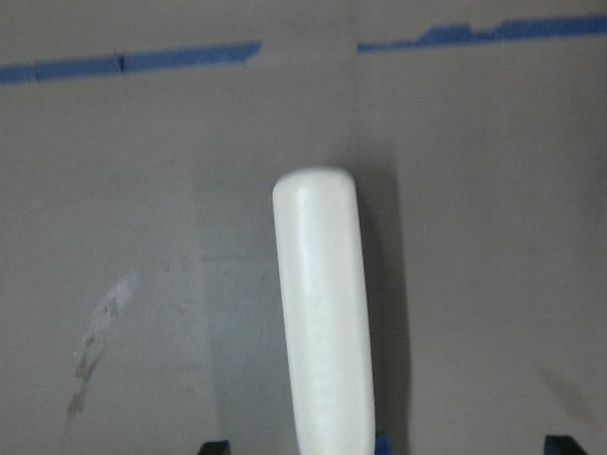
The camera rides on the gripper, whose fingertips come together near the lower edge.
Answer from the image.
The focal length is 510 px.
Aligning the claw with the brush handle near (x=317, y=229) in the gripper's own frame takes 2.5 cm left and 6.5 cm up.
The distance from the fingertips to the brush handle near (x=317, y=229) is 11.0 cm.
